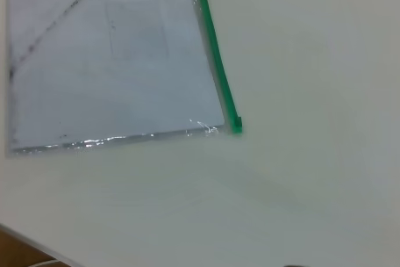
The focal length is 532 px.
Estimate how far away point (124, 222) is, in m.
0.499
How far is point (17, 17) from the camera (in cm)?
61.9
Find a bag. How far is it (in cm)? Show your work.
Position in the image: (109, 55)
Endpoints: (8, 50), (203, 35)
Apparent span = √((203 - 8)² + (50 - 35)²) = 196 px
Actual span ≈ 22.0 cm
Distance from the camera = focal length × actual span / apparent span = 532 × 22.0 / 196 = 59.7 cm
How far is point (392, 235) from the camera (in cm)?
51.9
